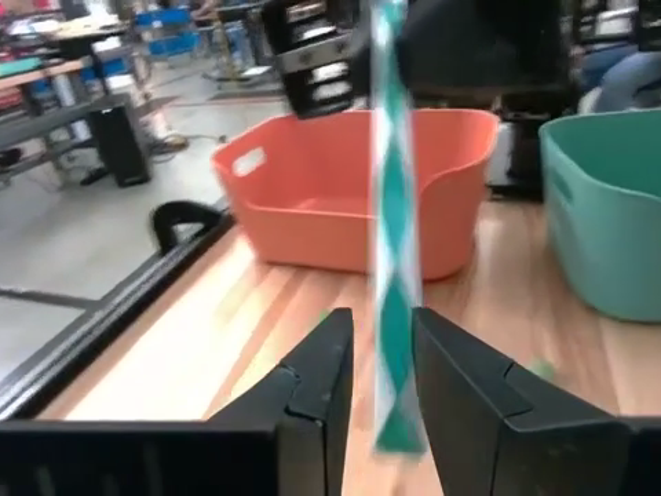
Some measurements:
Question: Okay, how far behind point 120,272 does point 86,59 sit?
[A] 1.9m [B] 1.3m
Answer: [B]

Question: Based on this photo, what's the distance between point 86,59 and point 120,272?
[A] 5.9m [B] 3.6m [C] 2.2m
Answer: [C]

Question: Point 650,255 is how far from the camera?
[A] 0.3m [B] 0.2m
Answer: [A]

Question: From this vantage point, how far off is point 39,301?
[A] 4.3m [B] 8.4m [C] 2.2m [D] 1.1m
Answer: [C]

